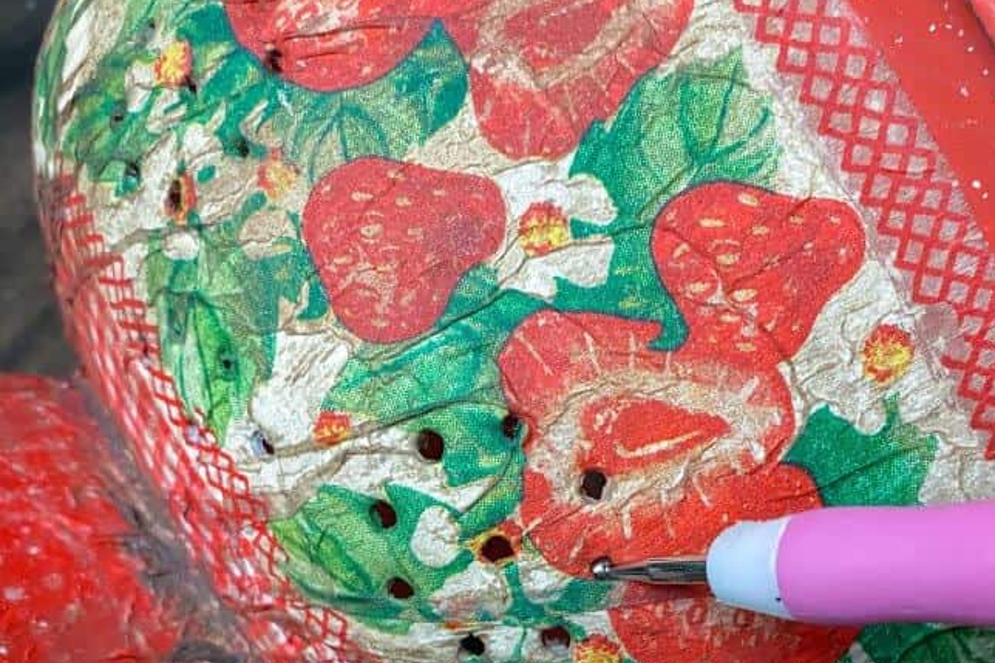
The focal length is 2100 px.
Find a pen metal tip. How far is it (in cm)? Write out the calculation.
Position in the image: (654, 572)
Endpoints: (590, 571), (708, 572)
Size in the image = sqrt((708 - 590)^2 + (572 - 571)^2) = 118 px
True size: about 1.7 cm
Distance = focal length * true size / size in the image = 2100 * 1.7 / 118 = 30.3 cm
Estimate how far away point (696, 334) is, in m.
0.297
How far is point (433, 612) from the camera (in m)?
0.319
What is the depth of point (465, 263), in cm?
30.2
